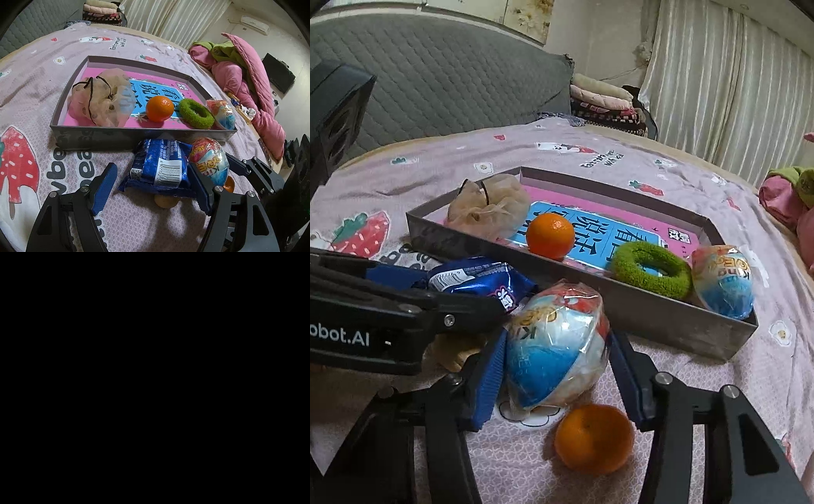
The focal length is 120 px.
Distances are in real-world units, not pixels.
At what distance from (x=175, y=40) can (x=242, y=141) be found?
9.390ft

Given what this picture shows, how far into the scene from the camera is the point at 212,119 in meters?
0.203

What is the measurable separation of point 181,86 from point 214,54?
0.767m

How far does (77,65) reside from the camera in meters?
0.208

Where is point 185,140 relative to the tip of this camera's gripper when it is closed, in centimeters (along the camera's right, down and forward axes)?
(4.4, -2.4, 2.8)

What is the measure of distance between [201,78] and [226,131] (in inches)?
15.90

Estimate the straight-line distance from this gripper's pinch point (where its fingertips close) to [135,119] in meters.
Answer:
0.069

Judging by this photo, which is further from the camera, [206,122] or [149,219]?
[206,122]

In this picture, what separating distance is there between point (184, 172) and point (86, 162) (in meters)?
0.095

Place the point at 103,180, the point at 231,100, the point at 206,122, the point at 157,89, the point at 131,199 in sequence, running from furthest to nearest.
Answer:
the point at 231,100 > the point at 157,89 > the point at 206,122 > the point at 131,199 > the point at 103,180

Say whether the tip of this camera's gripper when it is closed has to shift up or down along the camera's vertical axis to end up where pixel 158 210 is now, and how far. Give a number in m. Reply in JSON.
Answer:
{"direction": "down", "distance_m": 0.045}

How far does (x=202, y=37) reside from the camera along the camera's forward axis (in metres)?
2.081

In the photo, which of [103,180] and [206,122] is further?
[206,122]

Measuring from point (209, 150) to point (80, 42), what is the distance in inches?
20.65

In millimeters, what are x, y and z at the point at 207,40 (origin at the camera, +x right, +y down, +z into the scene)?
(1388, -2356, 2142)

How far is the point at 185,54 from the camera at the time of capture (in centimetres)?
71.2

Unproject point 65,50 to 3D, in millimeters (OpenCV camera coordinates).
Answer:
(-266, -251, 224)

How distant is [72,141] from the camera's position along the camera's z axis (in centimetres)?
9.8

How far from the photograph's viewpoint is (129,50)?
1.239 feet

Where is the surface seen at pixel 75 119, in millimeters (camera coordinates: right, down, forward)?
(-94, -16, 123)

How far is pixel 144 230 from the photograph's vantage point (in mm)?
86

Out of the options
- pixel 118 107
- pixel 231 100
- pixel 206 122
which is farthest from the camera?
pixel 231 100

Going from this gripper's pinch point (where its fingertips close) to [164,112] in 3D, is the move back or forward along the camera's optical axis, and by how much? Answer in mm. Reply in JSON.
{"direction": "forward", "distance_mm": 21}

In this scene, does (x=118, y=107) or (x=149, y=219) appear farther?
(x=118, y=107)

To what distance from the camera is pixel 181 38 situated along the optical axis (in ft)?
6.855

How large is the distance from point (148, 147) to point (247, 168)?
5.43 inches

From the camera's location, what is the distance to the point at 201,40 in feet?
7.018
